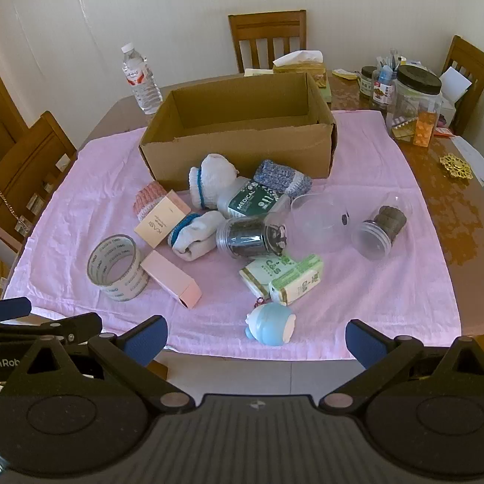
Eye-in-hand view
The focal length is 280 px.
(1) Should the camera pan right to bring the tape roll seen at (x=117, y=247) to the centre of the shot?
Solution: no
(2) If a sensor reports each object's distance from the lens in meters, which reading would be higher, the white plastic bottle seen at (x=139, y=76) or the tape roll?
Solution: the white plastic bottle
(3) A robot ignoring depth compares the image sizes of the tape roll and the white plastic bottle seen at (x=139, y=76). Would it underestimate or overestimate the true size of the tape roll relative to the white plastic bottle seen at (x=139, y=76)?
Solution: overestimate
